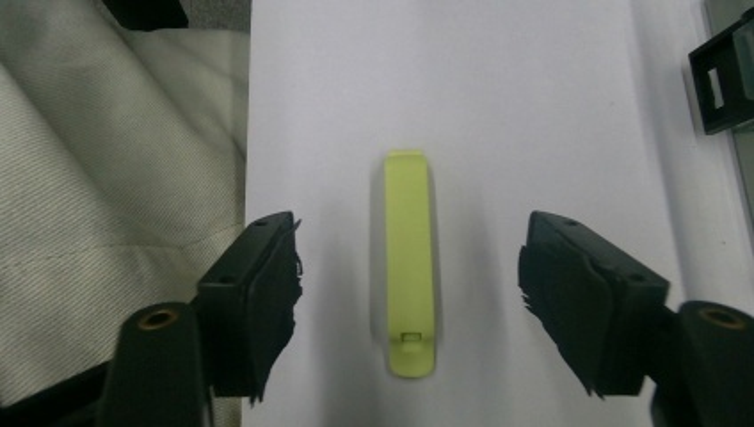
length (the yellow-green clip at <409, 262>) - 68 mm
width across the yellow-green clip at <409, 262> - 13 mm
